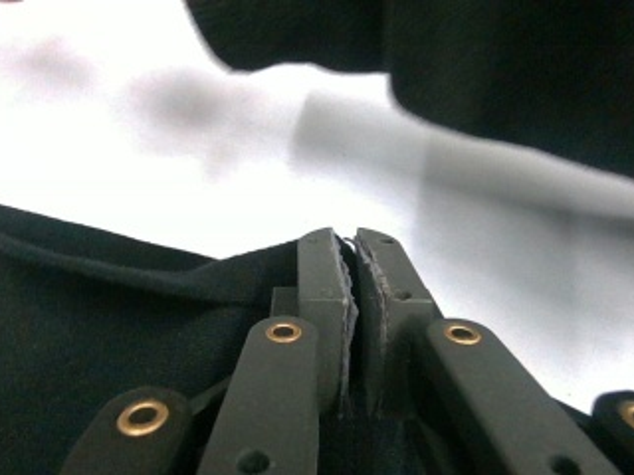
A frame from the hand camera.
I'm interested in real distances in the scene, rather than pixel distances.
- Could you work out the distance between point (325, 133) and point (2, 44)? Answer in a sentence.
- The real-world distance between point (325, 133) and point (2, 44) is approximately 14.8 centimeters.
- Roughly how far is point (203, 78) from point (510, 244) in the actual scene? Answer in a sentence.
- The Euclidean distance from point (203, 78) to point (510, 244) measures 14.6 centimeters.
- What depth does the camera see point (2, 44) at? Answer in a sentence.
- Measured from the camera, point (2, 44) is 18.5 centimeters away.
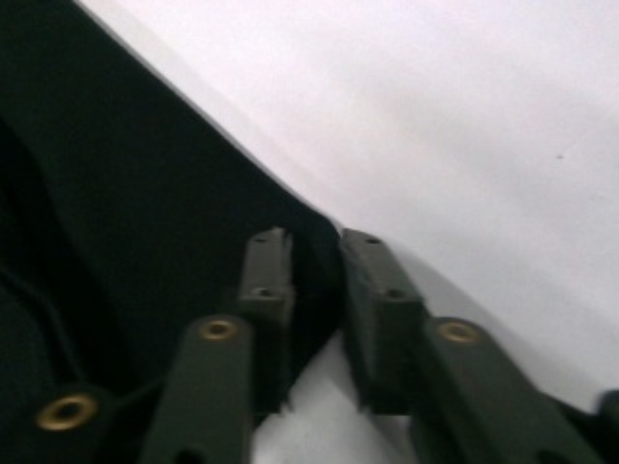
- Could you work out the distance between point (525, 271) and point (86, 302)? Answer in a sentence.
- The real-world distance between point (525, 271) and point (86, 302) is approximately 10.6 centimeters.
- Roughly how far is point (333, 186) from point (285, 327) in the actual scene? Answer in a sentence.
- The Euclidean distance from point (333, 186) to point (285, 327) measures 6.0 centimeters.
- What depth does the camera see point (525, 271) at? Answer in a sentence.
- Measured from the camera, point (525, 271) is 10.8 centimeters away.
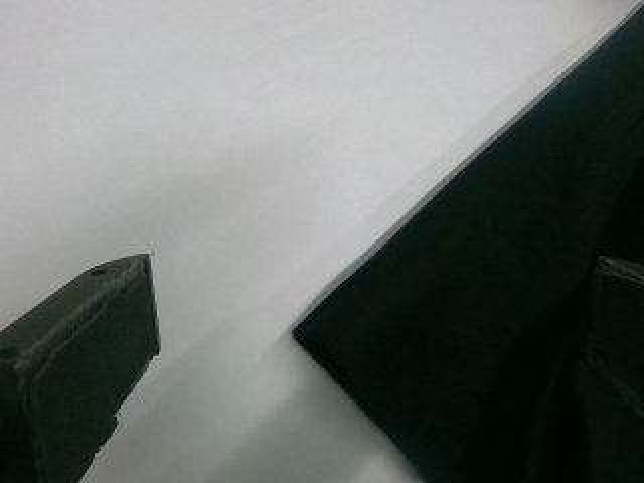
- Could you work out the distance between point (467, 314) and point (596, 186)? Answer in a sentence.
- The real-world distance between point (467, 314) and point (596, 186) is approximately 10.3 centimeters.
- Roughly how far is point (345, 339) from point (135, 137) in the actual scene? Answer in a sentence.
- The Euclidean distance from point (345, 339) to point (135, 137) measures 9.6 centimeters.
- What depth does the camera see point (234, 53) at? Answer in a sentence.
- Measured from the camera, point (234, 53) is 17.9 centimeters away.
